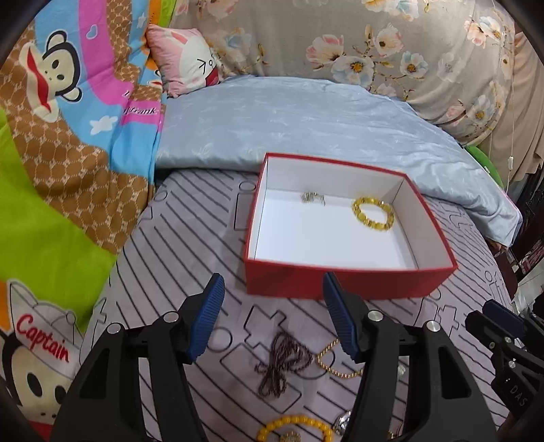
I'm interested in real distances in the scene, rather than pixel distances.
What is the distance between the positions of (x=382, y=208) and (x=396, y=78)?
97.6cm

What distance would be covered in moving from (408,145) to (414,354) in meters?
0.589

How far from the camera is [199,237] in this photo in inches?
9.88

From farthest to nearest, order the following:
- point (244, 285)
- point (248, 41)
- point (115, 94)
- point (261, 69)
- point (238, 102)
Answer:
point (261, 69) → point (248, 41) → point (238, 102) → point (115, 94) → point (244, 285)

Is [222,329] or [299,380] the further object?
[222,329]

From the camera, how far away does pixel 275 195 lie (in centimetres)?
32.0

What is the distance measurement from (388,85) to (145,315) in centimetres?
128.8

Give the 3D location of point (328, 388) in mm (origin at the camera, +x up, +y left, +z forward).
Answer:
(-152, -51, 140)

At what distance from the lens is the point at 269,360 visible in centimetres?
15.8

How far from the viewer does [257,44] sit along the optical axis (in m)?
0.730

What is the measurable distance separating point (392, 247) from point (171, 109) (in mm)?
657

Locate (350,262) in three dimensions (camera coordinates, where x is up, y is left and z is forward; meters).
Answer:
(-0.051, -0.096, 0.240)

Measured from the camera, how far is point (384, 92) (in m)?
0.860

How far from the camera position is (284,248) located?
250 millimetres

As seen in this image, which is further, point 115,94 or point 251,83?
point 251,83

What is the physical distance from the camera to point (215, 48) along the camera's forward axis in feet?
2.423

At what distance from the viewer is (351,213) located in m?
0.303
